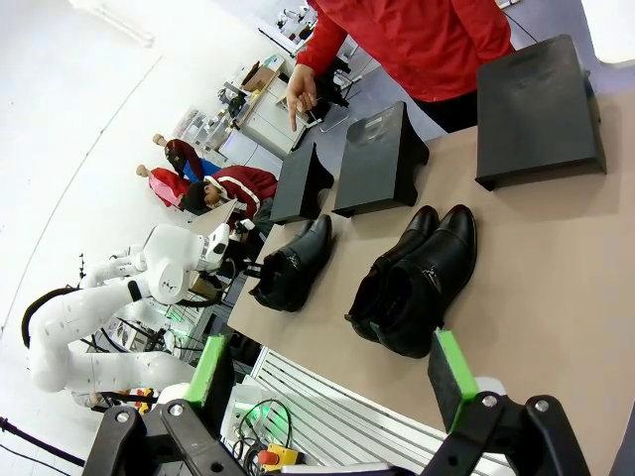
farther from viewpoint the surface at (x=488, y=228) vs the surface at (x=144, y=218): the surface at (x=144, y=218)
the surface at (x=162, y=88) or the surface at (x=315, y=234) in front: the surface at (x=315, y=234)
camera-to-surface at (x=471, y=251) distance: 2 feet
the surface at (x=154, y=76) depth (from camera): 15 feet
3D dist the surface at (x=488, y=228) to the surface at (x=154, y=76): 18 feet
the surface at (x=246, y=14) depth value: 13 feet
